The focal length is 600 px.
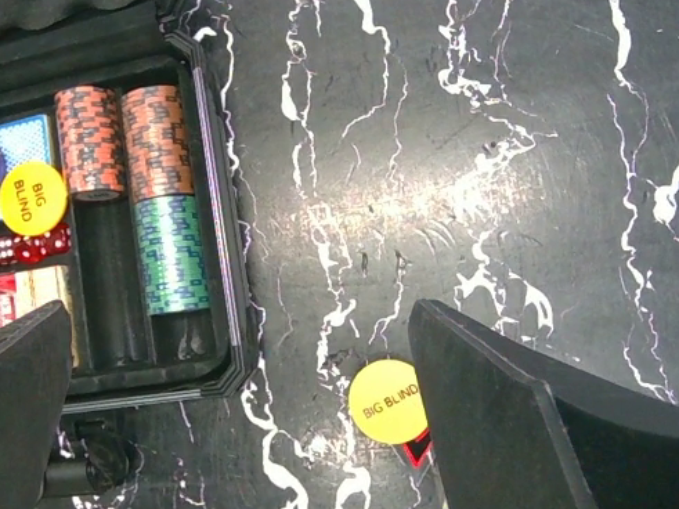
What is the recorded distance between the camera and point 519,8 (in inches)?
14.85

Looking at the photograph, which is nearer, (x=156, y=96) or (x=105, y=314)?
(x=156, y=96)

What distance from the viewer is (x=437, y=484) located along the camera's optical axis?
364 millimetres

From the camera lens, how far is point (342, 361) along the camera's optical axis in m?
0.375

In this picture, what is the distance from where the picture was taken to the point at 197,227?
351 mm

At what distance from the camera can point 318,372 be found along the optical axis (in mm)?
375

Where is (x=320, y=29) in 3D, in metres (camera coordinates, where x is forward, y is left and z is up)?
(0.386, 0.014, 0.146)

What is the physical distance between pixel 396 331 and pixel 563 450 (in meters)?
0.291

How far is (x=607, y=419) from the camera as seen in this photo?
0.253ft

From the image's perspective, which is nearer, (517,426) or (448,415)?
(517,426)

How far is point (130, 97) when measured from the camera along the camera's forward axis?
34.6 centimetres

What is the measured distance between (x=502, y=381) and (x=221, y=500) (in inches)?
12.72

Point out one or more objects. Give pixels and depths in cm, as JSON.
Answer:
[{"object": "marbled tabletop", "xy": [520, 104], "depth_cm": 37.4}, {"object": "loose BIG BLIND disc", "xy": [387, 401], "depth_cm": 35.7}]

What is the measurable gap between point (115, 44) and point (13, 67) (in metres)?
0.069

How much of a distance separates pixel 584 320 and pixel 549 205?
0.224 ft

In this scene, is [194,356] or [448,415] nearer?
[448,415]

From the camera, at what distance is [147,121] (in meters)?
0.345

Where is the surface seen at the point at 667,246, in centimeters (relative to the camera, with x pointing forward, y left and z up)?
(36.5, -18.1, 0.5)
